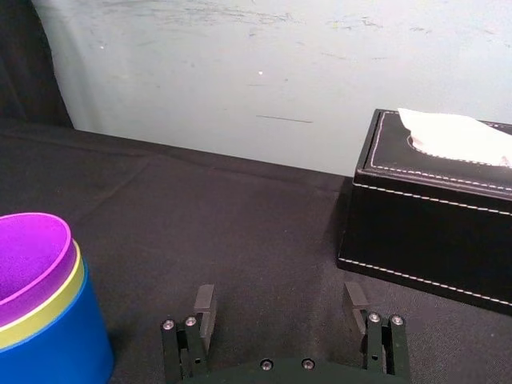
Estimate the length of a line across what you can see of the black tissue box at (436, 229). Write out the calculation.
True size ≈ 10.0 cm
Edge pixels: (420, 289), (456, 160)
Apparent size = sqrt((456 - 420)^2 + (289 - 160)^2) = 134 px
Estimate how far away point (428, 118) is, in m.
0.24
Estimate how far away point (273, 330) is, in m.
0.22
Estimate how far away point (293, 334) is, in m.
0.22
